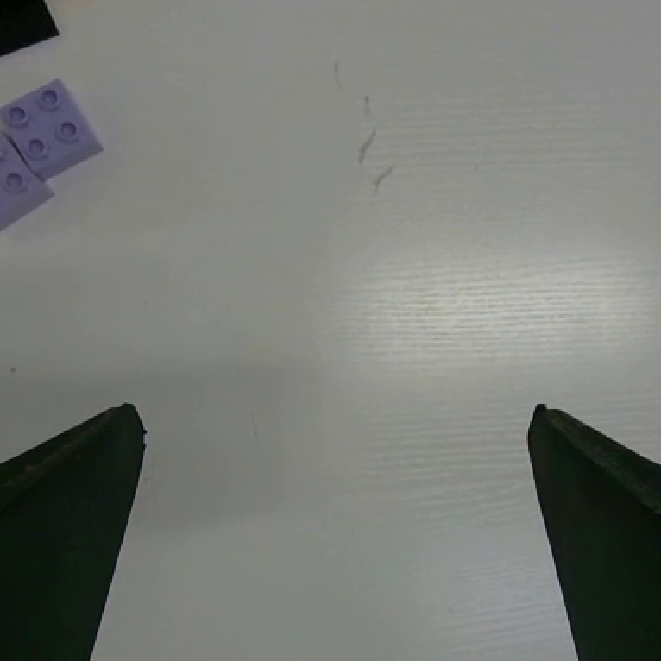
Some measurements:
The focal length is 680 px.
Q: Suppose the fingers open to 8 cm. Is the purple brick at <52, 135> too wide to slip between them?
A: No.
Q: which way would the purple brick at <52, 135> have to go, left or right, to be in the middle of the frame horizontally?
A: Right.
